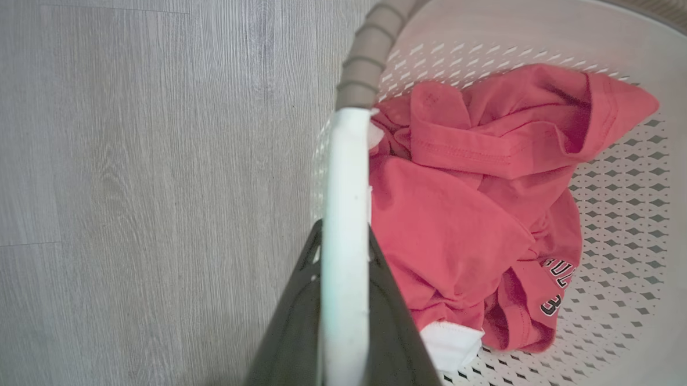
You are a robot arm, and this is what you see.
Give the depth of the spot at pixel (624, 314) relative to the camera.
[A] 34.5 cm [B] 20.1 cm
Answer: B
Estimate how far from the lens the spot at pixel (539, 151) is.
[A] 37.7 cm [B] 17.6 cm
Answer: B
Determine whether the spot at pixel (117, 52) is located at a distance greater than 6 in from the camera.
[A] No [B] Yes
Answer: B
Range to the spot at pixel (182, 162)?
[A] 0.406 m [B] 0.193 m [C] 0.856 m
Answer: A
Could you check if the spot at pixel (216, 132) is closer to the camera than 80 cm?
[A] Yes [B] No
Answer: A
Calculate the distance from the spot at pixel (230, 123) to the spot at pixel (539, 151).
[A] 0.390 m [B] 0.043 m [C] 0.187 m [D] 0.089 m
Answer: A
